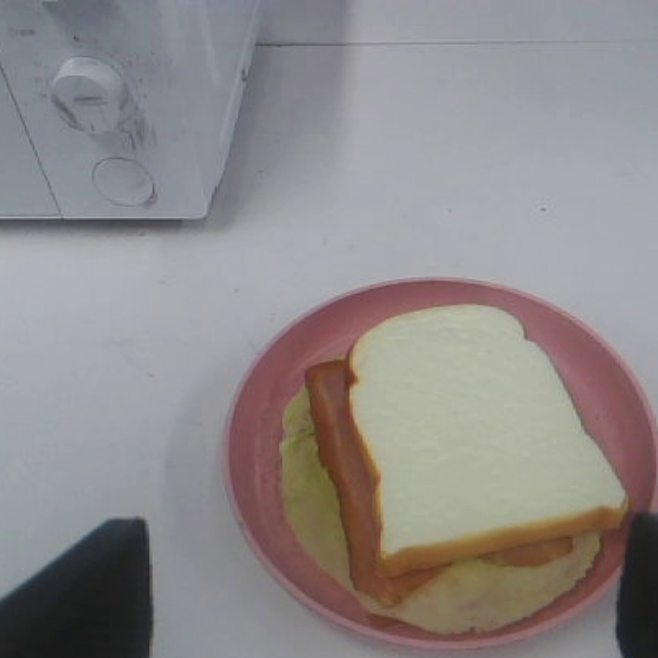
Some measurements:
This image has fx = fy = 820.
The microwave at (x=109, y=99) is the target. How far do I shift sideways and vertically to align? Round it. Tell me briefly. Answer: Correction is 6 in to the left and 2 in up.
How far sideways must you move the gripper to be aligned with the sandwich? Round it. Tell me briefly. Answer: Close to 2 in to the right.
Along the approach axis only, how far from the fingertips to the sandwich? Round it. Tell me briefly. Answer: Around 9 in forward.
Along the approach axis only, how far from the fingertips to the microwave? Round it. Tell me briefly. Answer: That'd be 14 in.
